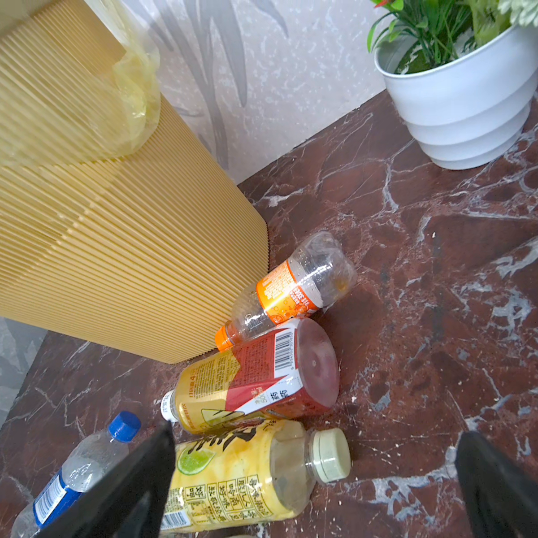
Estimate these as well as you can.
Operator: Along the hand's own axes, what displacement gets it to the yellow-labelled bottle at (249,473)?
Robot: 0.041 m left, 0.124 m down and 0.068 m forward.
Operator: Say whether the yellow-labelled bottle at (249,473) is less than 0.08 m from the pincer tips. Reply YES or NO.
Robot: NO.
